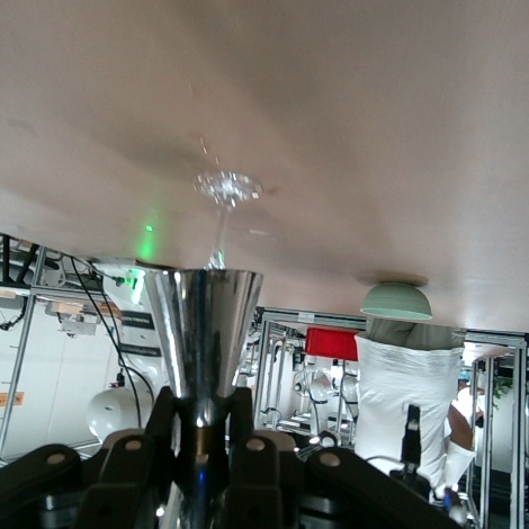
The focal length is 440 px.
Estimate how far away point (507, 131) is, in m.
0.278
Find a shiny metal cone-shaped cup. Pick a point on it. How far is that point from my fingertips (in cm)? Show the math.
Where the fingertips would meet: pixel (204, 428), depth ≈ 16.4 cm
Shiny metal cone-shaped cup: pixel (204, 308), depth ≈ 13.0 cm
Forward = object depth − fingertip depth = 13.0 − 16.4 = -3.4 cm
Right of the fingertips ≈ 0.2 cm
Down from the fingertips ≈ -4.9 cm
Straight-line distance = √(forward² + right² + down²) = √((-3.4)² + 0.2² + (-4.9)²) = 6.0 cm
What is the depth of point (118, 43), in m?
0.245
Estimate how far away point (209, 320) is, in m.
0.131
